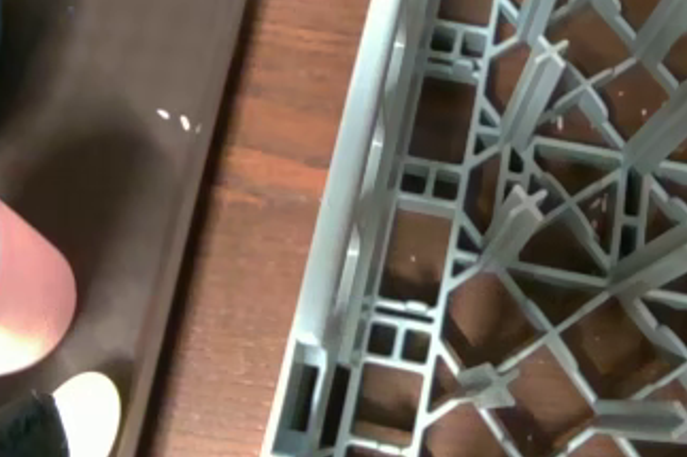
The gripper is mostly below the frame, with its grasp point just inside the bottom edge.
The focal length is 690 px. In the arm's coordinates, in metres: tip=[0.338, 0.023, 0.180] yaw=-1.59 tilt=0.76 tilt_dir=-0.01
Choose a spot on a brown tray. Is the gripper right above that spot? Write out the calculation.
Brown tray: at (79, 145)
Spot straight below the gripper: (397, 444)
Gap right in the image ≈ -0.144 m
Gap up in the image ≈ 0.125 m
Image right, in the arm's axes = (cos(yaw), sin(yaw)) = (cos(-1.59), sin(-1.59)) = (-0.019, -1.000)
Image up, in the arm's axes = (-sin(yaw), cos(yaw)) = (1.000, -0.019)
Move = gap right × image right + gap up × image up = -0.144 × (-0.019, -1.000) + 0.125 × (1.000, -0.019) = (0.128, 0.142) m
New position = tip + move = (0.338, 0.023) + (0.128, 0.142) = (0.466, 0.165) m
Distance to move = √(0.128² + 0.142²) = 0.191 m
Lined up (within 0.02 m)? 0.191 ≥ 0.02, so no
